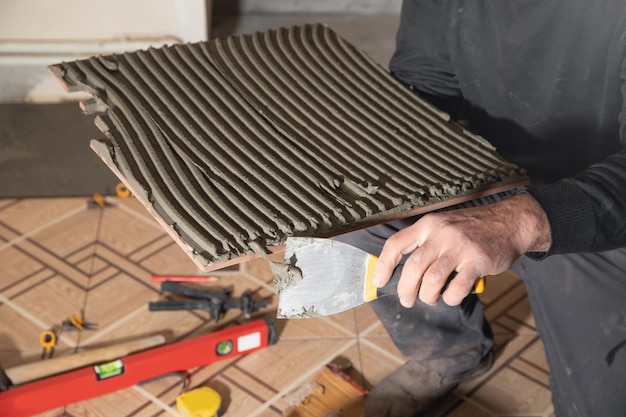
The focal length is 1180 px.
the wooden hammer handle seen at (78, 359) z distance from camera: 161cm.
